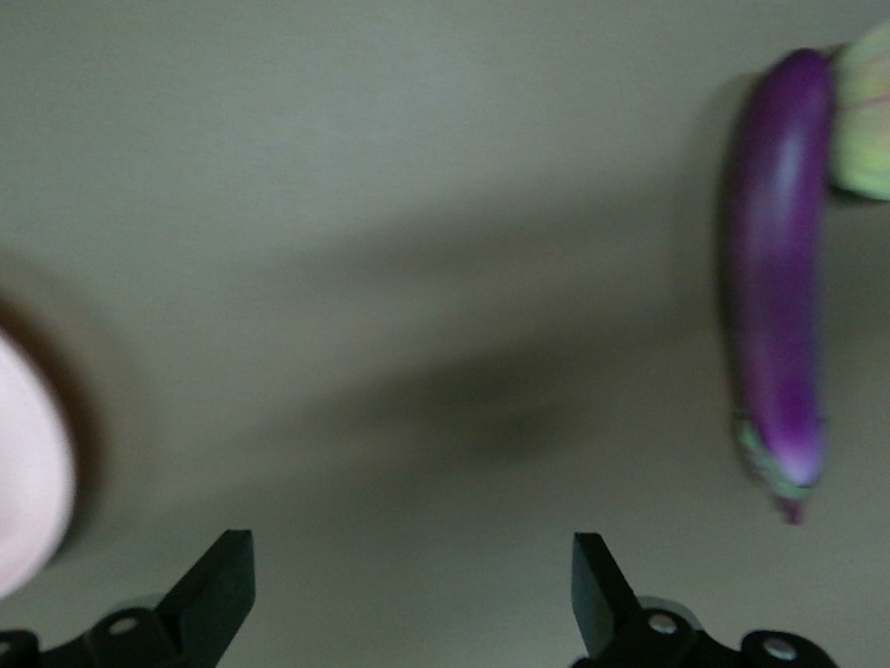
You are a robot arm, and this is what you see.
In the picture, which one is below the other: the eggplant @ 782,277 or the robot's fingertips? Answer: The robot's fingertips appear below the eggplant @ 782,277 in the picture.
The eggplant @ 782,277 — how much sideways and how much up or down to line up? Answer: 16.6 cm right and 8.4 cm up, roughly.
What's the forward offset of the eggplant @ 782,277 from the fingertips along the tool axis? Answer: The eggplant @ 782,277: 9.4 cm.
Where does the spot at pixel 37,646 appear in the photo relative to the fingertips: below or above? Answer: The spot at pixel 37,646 appears below the fingertips in the photo.
